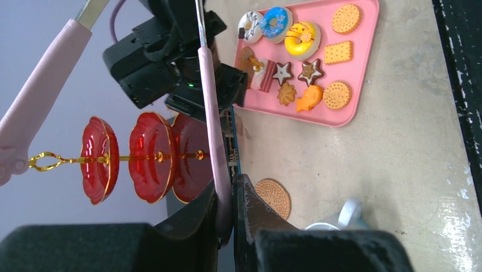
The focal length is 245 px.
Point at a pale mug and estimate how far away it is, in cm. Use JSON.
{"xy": [344, 218], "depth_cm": 33.3}
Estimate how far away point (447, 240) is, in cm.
31.8
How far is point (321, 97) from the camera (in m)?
0.437
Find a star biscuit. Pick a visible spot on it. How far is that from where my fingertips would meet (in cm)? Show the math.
Where the fingertips would meet: at (231, 179), depth ≈ 14.8 cm
Star biscuit: at (282, 72), depth ≈ 49.2 cm
Ahead = object depth − fingertip depth = 49.2 − 14.8 = 34.4 cm
Right of the fingertips ≈ 8.5 cm
Down from the fingertips ≈ -15.8 cm
Total distance = √(ahead² + right² + down²) = √(34.4² + 8.5² + (-15.8)²) = 38.8 cm
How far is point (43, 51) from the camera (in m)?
0.615
